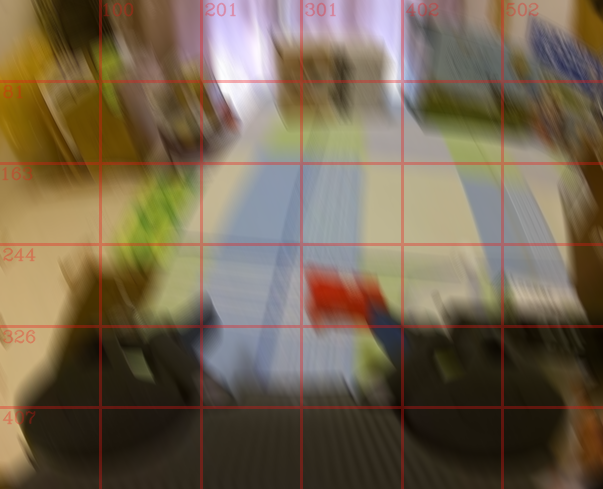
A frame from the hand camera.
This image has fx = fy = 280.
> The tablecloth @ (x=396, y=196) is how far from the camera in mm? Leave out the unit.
324
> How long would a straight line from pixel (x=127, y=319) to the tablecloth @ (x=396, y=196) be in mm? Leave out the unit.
560
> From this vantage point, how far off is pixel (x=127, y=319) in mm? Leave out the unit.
506
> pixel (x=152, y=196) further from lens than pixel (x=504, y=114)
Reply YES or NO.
YES
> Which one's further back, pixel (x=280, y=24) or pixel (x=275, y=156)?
pixel (x=280, y=24)
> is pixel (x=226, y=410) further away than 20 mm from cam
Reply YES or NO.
YES
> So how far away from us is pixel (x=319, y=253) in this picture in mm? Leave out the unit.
274
